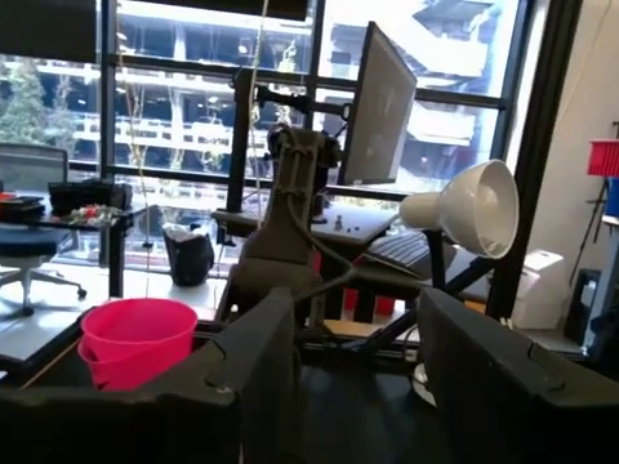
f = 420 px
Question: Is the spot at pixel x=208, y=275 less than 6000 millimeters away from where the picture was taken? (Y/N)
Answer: Y

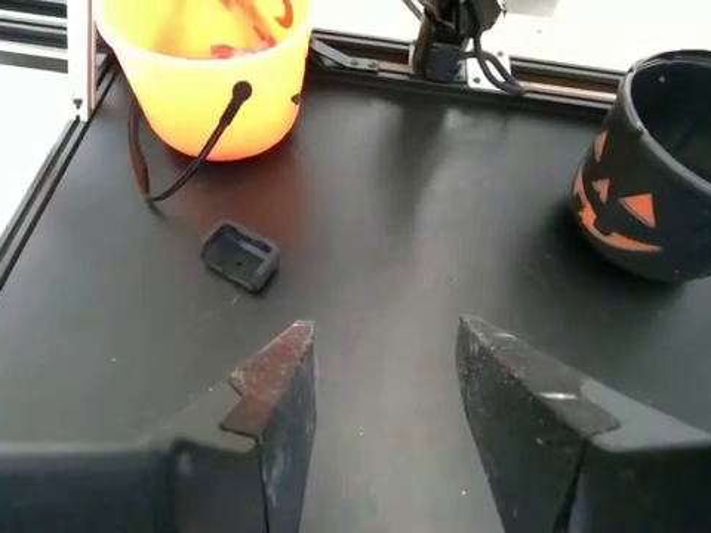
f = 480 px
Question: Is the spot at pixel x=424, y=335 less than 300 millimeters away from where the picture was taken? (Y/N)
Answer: N

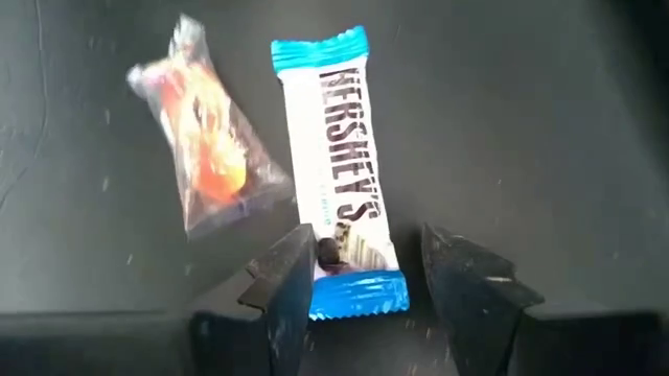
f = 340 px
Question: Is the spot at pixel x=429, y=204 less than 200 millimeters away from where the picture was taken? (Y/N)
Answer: Y

